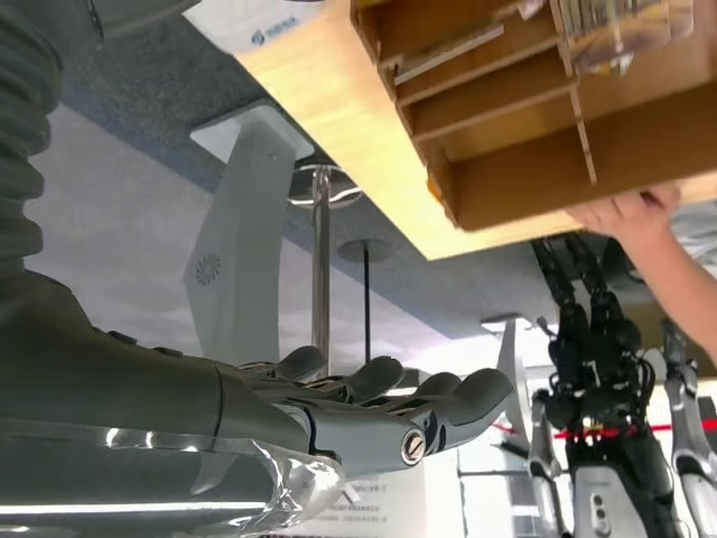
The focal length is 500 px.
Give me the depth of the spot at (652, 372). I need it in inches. 67.8 inches
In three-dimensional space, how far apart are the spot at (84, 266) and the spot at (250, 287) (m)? 1.678 metres
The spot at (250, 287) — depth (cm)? 138.0 centimetres
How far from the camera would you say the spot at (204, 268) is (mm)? 1422 millimetres
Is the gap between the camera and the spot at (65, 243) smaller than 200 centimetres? no
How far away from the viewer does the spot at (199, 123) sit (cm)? 159.7 centimetres
